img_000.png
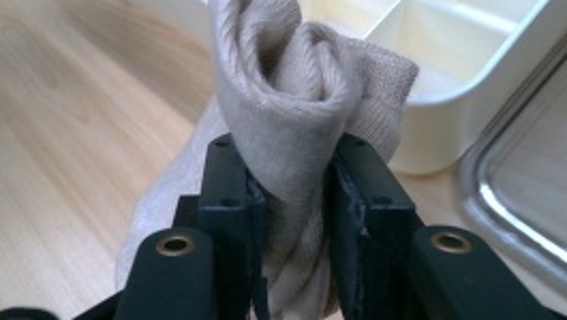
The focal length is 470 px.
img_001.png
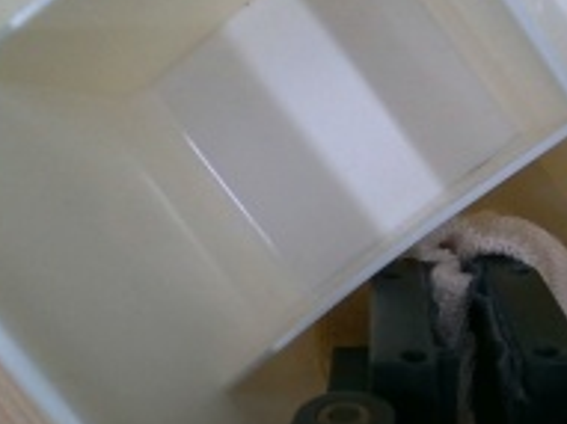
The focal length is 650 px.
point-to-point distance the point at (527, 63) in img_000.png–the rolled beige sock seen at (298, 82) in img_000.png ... 16.1 cm.
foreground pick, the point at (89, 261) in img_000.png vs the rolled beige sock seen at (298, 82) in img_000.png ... The rolled beige sock seen at (298, 82) in img_000.png.
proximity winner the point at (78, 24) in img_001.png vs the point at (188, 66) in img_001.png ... The point at (78, 24) in img_001.png.
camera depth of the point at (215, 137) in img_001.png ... 14.3 cm.
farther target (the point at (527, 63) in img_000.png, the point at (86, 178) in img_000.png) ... The point at (86, 178) in img_000.png.
